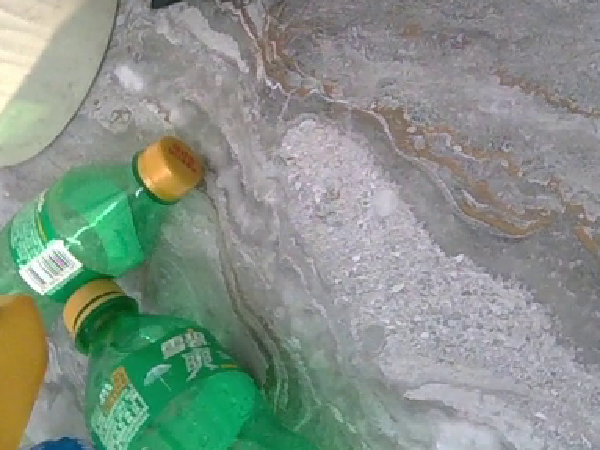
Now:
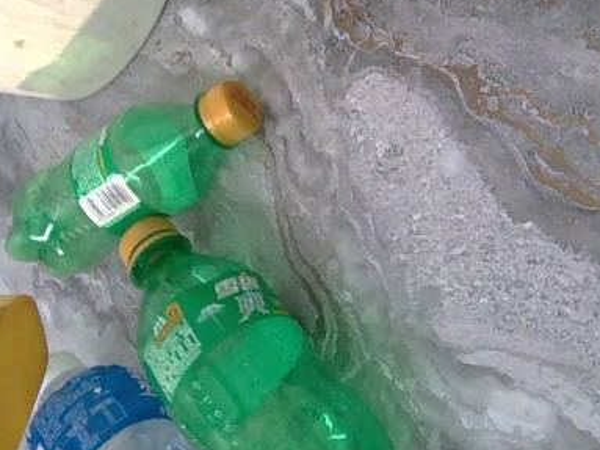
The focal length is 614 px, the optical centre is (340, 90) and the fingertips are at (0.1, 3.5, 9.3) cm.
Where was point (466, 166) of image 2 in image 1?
[398, 205]
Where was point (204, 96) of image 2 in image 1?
[142, 154]
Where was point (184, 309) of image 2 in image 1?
[130, 373]
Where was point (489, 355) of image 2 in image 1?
[433, 388]
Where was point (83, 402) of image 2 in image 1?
out of view
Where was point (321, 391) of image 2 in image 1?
[273, 443]
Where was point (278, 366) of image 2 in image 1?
[228, 422]
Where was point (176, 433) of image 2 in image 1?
out of view
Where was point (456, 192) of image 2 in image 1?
[391, 230]
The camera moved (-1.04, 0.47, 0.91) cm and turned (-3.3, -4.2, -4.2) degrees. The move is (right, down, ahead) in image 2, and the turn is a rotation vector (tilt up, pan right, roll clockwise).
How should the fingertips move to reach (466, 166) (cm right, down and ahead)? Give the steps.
Match in image 1: (398, 205)
Lens distortion: small
Corrected for the turn = (398, 205) rotated by (3.3, 4.2, 4.2) degrees = (436, 175)
Shift in x = 436 - 466 = -30 px
Pixels from centre = 436 - 340 = 96 px
Depth = (focal length · move right - pixels from centre · move ahead) / shift = (614 · (-1.04) - 96 · 0.91) / (-30) = (-638.56 - 87.36) / (-30) = -725.92 / (-30) = 24.2 cm
Right of the camera = (x - centre x) · depth / focal length = (466 - 340) · 24.2 / 614 = 5.0 cm
Down from the camera = (y - centre y) · depth / focal length = (166 - 90) · 24.2 / 614 = 3.0 cm
From the fingertips = (right, down, depth) - fingertips = (5.0, 3.0, 24.2) - (0.1, 3.5, 9.3) = (4.9, -0.5, 14.9) cm
Between the fingers? no
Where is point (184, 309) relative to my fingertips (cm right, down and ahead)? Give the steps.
Match in image 1: (130, 373)
Lens distortion: small, but the parallax is too slight for a reliable depth
Estimated depth ≈ 24.4 cm
Right of the camera = (x - centre x) · depth / focal length = (184 - 340) · 24.4 / 614 = -6.2 cm
Down from the camera = (y - centre y) · depth / focal length = (309 - 90) · 24.4 / 614 = 8.7 cm
From the fingertips = (right, down, depth) - fingertips = (-6.2, 8.7, 24.4) - (0.1, 3.5, 9.3) = (-6.3, 5.2, 15.1) cm
Between the fingers? no
